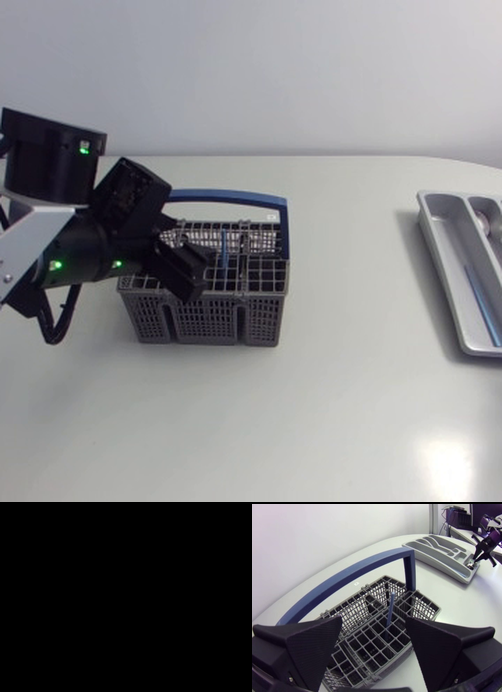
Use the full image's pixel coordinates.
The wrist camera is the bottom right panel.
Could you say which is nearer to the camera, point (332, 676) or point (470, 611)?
point (332, 676)

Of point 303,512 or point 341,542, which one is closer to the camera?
point 303,512

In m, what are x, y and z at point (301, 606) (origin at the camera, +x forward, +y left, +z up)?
(0.096, 0.072, -0.009)

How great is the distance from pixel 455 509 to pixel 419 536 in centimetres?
70.5

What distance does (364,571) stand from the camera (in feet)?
0.396

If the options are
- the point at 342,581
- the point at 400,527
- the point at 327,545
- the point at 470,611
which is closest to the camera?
the point at 342,581

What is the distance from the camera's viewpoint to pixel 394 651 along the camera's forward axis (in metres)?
0.149

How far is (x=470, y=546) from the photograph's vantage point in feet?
1.938

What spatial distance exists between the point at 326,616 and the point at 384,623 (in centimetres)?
10.9

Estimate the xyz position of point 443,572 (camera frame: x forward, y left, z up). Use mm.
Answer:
(421, -276, 101)

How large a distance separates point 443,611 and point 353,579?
300 mm

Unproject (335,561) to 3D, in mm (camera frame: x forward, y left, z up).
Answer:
(633, 241, 211)

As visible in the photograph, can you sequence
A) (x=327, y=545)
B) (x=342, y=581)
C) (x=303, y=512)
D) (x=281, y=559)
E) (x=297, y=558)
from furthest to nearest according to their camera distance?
(x=327, y=545)
(x=297, y=558)
(x=281, y=559)
(x=303, y=512)
(x=342, y=581)

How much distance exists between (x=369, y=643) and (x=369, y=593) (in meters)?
0.097

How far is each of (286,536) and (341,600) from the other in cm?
41.3

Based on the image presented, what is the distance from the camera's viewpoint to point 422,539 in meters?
0.559

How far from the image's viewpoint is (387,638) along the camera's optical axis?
172 mm

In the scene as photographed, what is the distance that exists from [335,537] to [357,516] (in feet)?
0.621

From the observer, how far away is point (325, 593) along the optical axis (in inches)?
4.07

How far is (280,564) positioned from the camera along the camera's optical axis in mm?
418

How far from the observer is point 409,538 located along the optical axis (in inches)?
28.80

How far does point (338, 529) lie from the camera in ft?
1.767
